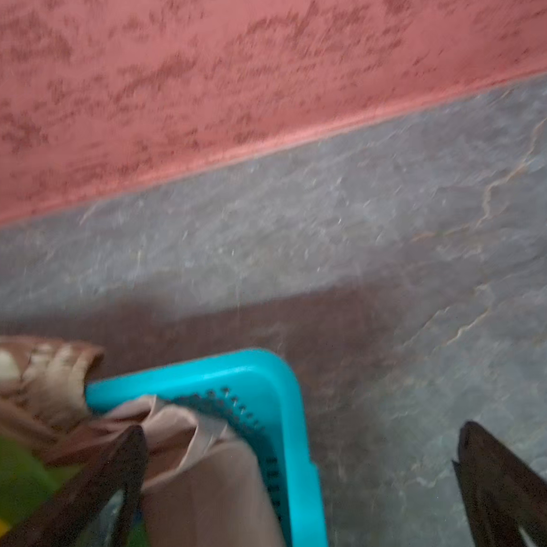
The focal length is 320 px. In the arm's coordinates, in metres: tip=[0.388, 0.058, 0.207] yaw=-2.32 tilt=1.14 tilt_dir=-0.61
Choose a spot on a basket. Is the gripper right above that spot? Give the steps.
Basket: at (241, 386)
Going straight down, the gripper lands at: (367, 491)
Offset right in the picture ≈ -0.061 m
Offset up in the picture ≈ 0.048 m
Picture right, in the arm's axes = (cos(yaw), sin(yaw)) = (cos(-2.32), sin(-2.32)) = (-0.681, -0.732)
Picture up, in the arm's axes = (-sin(yaw), cos(yaw)) = (0.732, -0.681)
Move = offset right * picture right + offset up * picture up = -0.061 * (-0.681, -0.732) + 0.048 * (0.732, -0.681) = (0.077, 0.012) m
Target = tip + move = (0.388, 0.058) + (0.077, 0.012) = (0.465, 0.070) m
Distance to move = sqrt(0.077^2 + 0.012^2) = 0.078 m
Lined up (within 0.02 m)? 0.078 >= 0.02, so no
